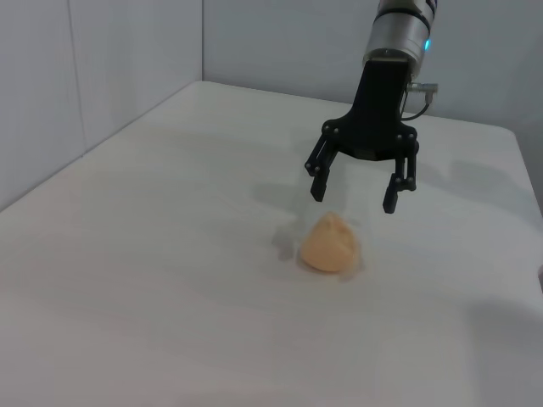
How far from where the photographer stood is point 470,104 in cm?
91.6

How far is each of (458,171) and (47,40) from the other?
1.827ft

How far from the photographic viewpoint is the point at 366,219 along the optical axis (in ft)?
1.996

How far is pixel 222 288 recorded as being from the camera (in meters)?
0.479

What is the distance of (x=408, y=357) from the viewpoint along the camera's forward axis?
0.424m

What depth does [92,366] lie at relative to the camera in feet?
1.287

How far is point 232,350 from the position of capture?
1.363 ft

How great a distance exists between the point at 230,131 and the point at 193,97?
0.163 metres

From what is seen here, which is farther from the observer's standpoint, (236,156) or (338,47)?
(338,47)

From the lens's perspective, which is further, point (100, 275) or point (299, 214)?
point (299, 214)

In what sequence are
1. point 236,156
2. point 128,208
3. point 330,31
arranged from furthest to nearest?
point 330,31 > point 236,156 > point 128,208

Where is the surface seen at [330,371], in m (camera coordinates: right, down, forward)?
(0.050, 0.130, 0.405)

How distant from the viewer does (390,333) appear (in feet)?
1.464

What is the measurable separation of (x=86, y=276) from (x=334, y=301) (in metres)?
0.231

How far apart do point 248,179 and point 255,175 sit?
0.016m

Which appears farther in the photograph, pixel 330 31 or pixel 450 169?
pixel 330 31

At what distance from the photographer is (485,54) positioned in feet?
2.856

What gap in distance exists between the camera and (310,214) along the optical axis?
607mm

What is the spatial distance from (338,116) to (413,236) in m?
0.371

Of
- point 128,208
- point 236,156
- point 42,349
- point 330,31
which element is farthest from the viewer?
point 330,31

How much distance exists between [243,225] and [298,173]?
156mm

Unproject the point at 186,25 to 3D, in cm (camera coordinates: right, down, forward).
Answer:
(-13.8, -31.3, 90.2)

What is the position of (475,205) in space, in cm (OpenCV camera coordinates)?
(26.4, 0.0, 65.7)
